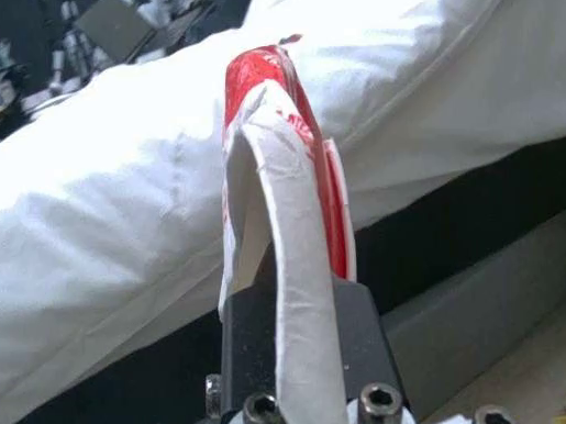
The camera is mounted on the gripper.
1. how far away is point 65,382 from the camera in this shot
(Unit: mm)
About 485 mm
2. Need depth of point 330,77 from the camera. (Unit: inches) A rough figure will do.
About 22 in
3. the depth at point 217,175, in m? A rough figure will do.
About 0.52 m
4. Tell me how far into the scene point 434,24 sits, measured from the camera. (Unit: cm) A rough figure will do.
About 60 cm
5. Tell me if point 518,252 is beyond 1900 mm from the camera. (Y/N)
N
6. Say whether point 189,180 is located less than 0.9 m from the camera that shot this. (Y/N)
Y
